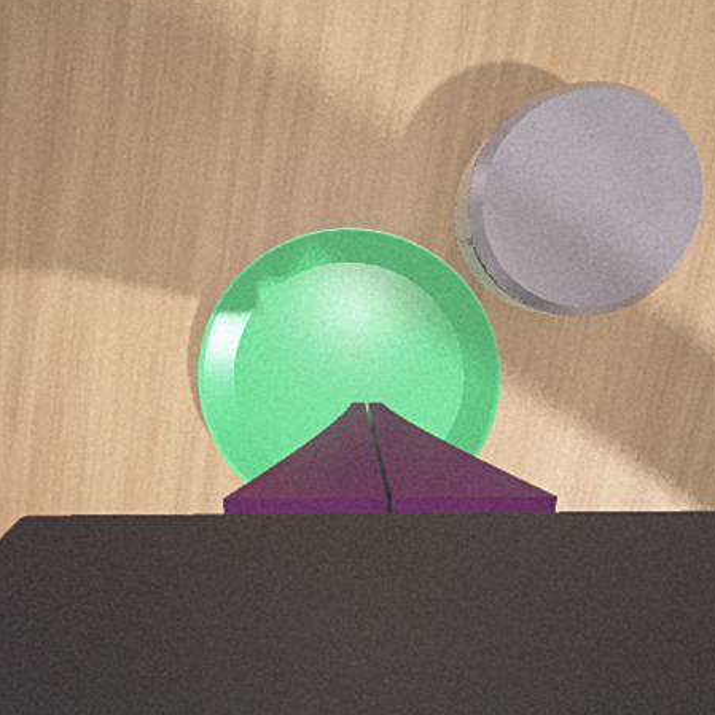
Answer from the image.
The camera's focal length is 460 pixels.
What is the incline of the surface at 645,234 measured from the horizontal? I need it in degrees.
0

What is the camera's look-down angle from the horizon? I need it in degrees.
81

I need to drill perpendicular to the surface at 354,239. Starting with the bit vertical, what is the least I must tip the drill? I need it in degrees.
30

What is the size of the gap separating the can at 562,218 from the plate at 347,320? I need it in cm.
0.5

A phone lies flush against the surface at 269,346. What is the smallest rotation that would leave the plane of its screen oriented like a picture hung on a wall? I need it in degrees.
90

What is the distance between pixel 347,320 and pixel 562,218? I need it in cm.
9.4

